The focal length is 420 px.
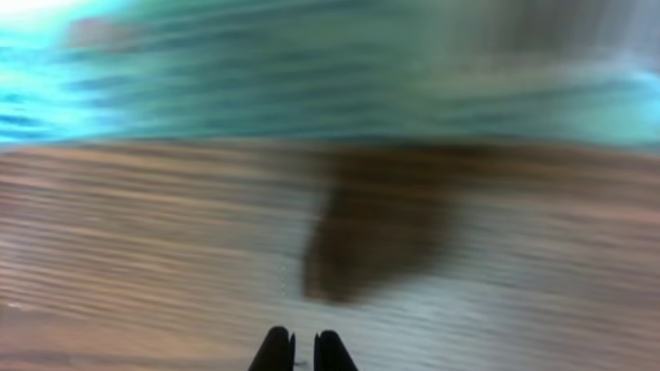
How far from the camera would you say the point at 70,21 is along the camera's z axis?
0.089m

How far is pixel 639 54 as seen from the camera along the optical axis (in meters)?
0.072

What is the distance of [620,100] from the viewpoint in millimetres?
75

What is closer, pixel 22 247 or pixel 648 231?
pixel 648 231

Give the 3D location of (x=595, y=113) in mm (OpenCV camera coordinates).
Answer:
(48, -13, 77)

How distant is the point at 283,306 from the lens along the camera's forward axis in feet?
0.363

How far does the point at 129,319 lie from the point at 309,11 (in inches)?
4.09

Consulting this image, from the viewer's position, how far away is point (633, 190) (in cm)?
8.1

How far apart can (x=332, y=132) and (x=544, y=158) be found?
0.042 m

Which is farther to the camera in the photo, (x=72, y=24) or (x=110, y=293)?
(x=110, y=293)

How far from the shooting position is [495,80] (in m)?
0.078

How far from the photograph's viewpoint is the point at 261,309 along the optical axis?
0.113 meters

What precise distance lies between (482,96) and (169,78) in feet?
0.211

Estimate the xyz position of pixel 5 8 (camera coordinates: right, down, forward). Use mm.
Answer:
(-72, -39, 91)

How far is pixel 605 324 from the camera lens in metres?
0.094

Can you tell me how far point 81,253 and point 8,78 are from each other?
0.162 ft

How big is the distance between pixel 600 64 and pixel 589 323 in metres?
0.057

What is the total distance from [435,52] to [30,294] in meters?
0.140

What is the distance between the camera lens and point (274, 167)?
94mm

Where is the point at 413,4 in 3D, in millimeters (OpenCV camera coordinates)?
(15, -32, 76)

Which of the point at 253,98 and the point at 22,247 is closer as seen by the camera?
the point at 253,98
